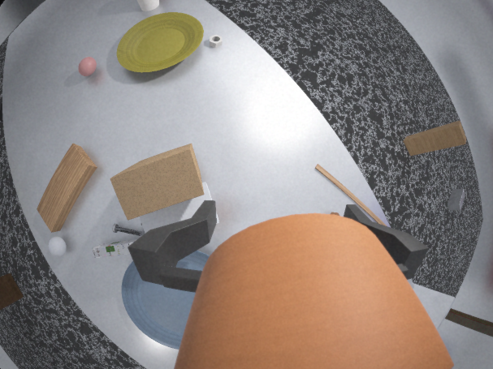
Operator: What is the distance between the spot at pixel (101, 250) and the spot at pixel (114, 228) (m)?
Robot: 0.044m.
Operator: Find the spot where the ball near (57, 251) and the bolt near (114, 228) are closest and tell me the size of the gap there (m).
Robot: 0.126m.
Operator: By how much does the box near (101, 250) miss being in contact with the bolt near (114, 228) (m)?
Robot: 0.006m.
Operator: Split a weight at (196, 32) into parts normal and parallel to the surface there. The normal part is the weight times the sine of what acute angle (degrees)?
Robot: 59 deg.
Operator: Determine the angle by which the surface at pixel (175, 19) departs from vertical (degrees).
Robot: 59 deg.
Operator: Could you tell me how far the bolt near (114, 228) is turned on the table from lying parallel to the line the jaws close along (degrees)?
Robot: 6 deg.
